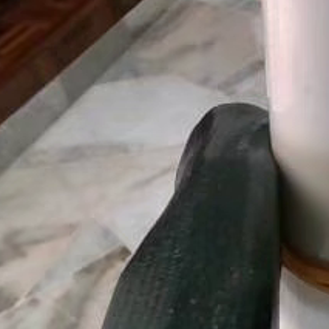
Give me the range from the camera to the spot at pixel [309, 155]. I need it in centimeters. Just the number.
7.4
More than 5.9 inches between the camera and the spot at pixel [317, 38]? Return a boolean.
false
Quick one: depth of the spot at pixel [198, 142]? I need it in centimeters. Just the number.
9.2
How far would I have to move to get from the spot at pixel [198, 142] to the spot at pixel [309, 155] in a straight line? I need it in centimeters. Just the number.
2.2
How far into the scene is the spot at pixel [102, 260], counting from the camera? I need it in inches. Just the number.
47.9
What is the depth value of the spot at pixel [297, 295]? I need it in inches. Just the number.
3.7
